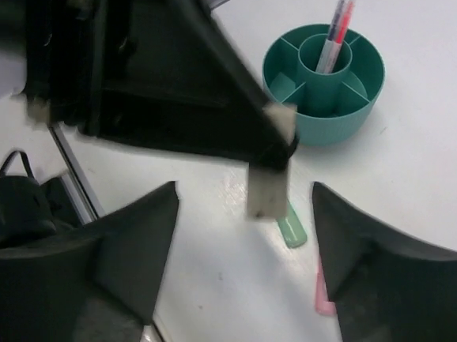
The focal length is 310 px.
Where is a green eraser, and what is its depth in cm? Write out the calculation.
Location: (293, 227)
Edges: (280, 231), (299, 222)
Size in pixels = √((299 - 280)² + (231 - 222)²) = 21 px
Real size ≈ 2.6 cm
Distance = focal length · real size / size in pixels = 310 · 2.6 / 21 = 38.4 cm
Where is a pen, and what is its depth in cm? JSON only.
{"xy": [334, 26], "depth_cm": 35.6}
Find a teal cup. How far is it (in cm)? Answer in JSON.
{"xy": [336, 129], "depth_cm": 37.1}
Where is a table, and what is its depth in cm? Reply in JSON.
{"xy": [439, 58], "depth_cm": 48.9}
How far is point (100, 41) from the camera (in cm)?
11.5
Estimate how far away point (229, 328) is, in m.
0.35
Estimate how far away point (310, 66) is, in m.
0.39
